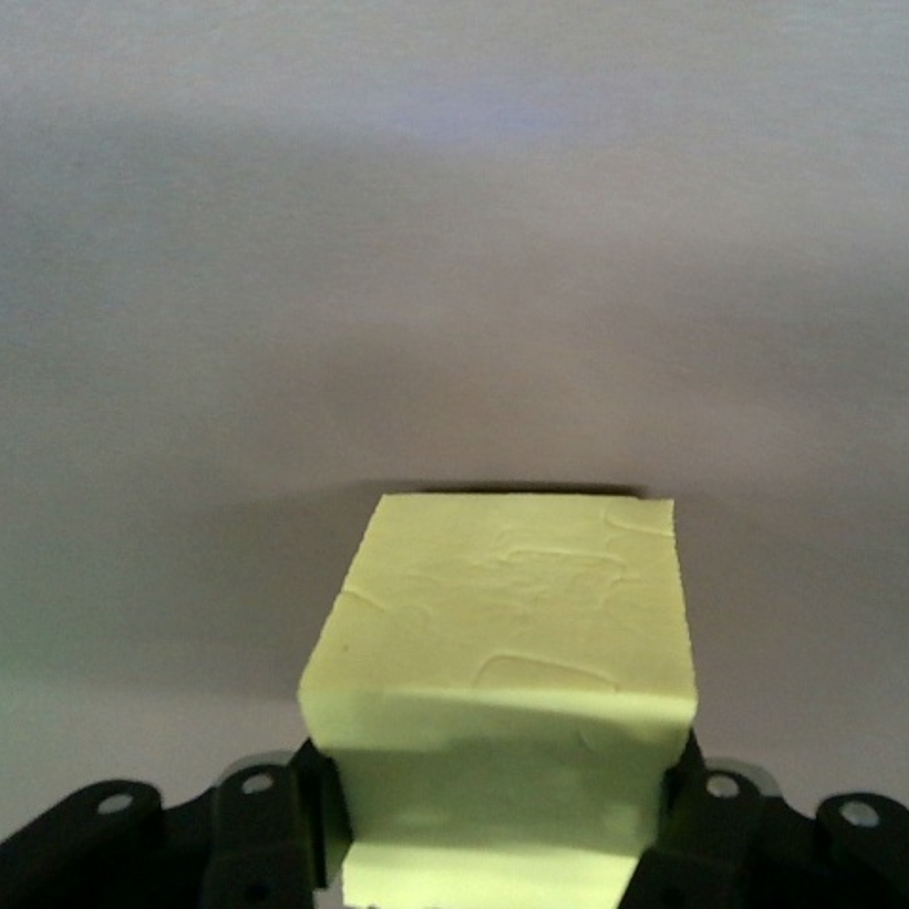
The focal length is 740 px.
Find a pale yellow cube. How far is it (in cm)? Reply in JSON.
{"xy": [500, 686], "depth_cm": 11.4}
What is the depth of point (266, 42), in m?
0.133
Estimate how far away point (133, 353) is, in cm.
16.0
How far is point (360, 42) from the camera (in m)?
0.132
